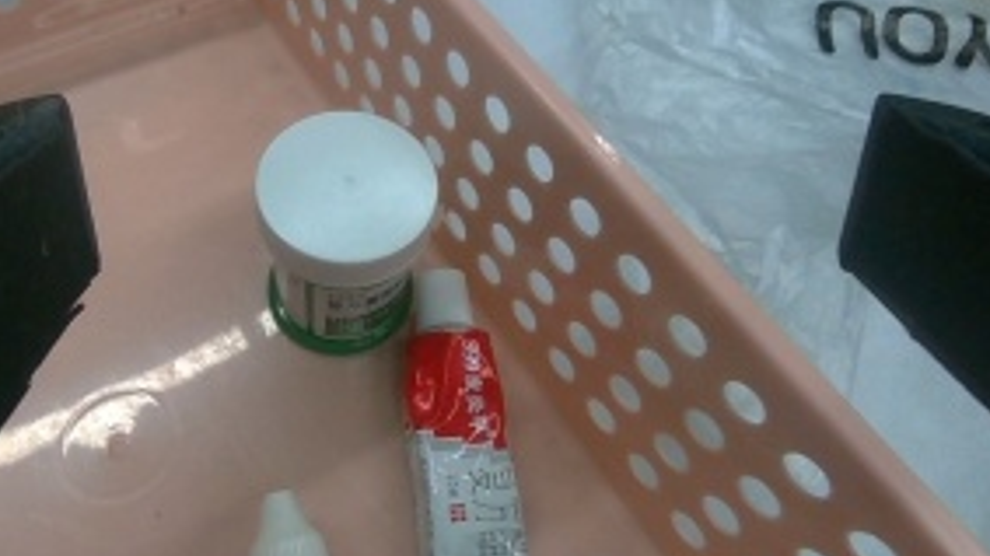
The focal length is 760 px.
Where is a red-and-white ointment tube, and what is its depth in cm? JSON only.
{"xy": [474, 543], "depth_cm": 16.6}
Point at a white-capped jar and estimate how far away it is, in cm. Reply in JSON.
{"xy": [344, 176], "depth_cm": 16.8}
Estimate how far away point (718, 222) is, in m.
0.240
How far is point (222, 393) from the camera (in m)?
0.192
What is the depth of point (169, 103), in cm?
23.8
